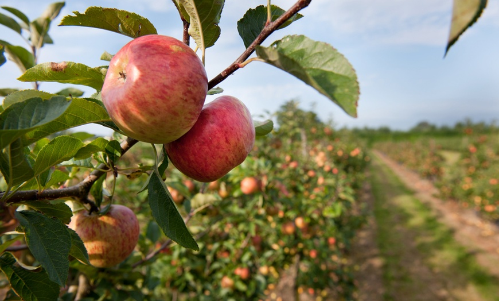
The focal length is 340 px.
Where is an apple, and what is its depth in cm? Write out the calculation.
Pixel: (155, 88)
Opposite edges: (143, 140), (167, 37)
Apparent size = √((167 − 143)² + (140 − 37)²) = 106 px
Physical size ≈ 7.6 cm
Depth = focal length × physical size ÷ apparent size = 340 × 7.6 ÷ 106 = 24.4 cm
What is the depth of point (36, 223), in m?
0.279
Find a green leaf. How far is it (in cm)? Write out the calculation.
Pixel: (315, 68)
Opposite edges: (258, 46), (358, 94)
Apparent size = √((358 − 258)² + (94 − 46)²) = 111 px
Physical size ≈ 6.8 cm
Depth = focal length × physical size ÷ apparent size = 340 × 6.8 ÷ 111 = 20.8 cm
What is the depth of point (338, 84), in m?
0.204
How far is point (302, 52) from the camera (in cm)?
21.6
